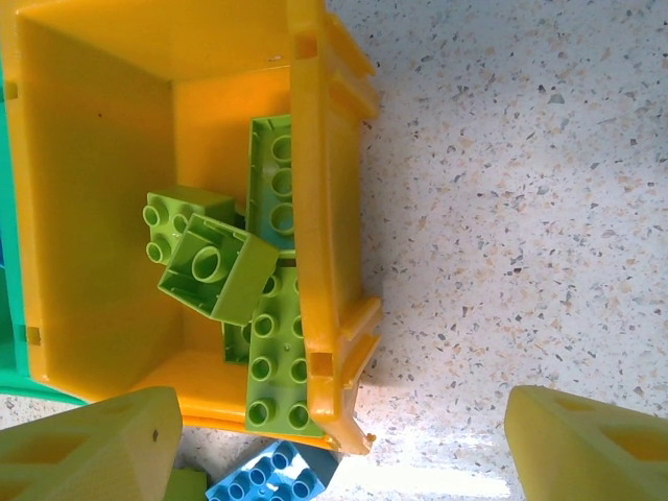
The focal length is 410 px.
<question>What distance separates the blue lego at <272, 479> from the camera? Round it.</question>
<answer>Around 20 cm</answer>
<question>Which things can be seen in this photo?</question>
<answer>Plastic bins, toy building bricks, gripper fingers, a speckled surface</answer>
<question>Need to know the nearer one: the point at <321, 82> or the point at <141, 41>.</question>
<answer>The point at <321, 82></answer>
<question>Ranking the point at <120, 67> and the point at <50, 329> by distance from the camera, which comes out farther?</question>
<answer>The point at <120, 67></answer>
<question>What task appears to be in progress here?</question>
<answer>A gripper seems to be sorting toy bricks into bins by colour.</answer>
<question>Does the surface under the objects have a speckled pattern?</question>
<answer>Yes, it does.</answer>
